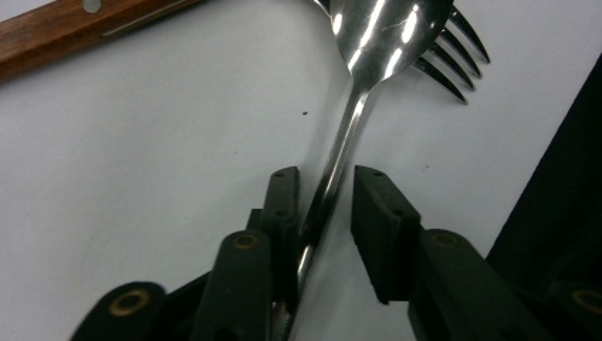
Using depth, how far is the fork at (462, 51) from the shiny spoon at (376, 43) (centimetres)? 3.1 cm
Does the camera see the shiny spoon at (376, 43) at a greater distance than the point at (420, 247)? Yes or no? Yes
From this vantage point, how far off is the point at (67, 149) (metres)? 0.111 m
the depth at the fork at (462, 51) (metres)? 0.101 m
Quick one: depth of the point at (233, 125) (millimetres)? 110 mm
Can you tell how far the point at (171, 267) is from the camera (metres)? 0.113 m
